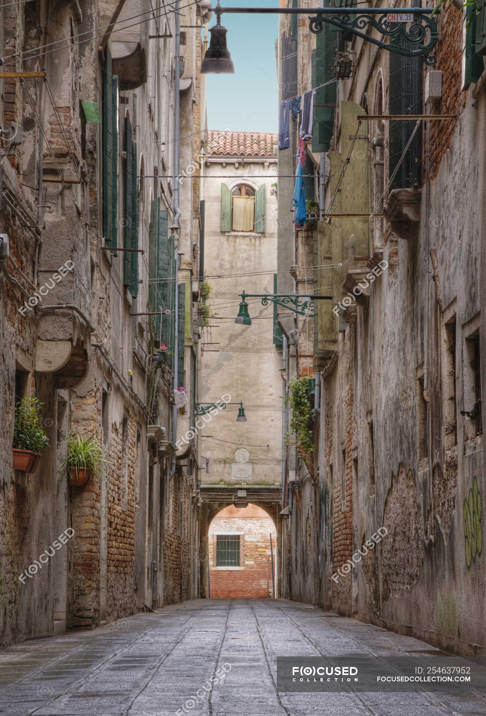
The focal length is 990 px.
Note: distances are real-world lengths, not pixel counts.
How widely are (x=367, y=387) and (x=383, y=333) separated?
1.57m

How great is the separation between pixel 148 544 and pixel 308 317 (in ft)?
27.6

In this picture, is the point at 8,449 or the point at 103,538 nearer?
the point at 8,449

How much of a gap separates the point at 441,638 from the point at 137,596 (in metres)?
8.79

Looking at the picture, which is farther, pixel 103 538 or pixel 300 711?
pixel 103 538

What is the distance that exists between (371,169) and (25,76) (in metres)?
6.68

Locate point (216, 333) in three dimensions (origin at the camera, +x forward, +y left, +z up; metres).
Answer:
(40.34, 1.10, 1.00)

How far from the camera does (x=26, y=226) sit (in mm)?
8633

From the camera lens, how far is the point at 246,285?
40.6 m

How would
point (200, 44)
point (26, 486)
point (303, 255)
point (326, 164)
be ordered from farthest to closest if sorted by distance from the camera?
point (200, 44)
point (303, 255)
point (326, 164)
point (26, 486)

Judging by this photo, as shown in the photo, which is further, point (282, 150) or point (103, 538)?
point (282, 150)

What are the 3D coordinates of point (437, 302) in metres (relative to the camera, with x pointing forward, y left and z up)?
(8.30, -1.64, 0.47)

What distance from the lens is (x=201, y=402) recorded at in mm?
35312

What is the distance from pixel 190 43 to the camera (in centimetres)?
2916

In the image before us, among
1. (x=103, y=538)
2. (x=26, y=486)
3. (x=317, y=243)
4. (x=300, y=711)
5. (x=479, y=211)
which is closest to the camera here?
(x=300, y=711)

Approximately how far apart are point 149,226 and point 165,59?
6058mm

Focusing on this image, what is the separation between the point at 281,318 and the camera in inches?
1139

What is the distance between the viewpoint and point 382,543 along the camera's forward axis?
37.3 feet

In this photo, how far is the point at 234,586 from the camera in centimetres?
4341

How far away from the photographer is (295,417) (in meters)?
21.9

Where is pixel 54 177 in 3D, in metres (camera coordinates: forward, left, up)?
(9.84, 1.88, 1.80)

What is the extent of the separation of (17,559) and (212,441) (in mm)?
31081

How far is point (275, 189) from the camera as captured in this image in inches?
1574
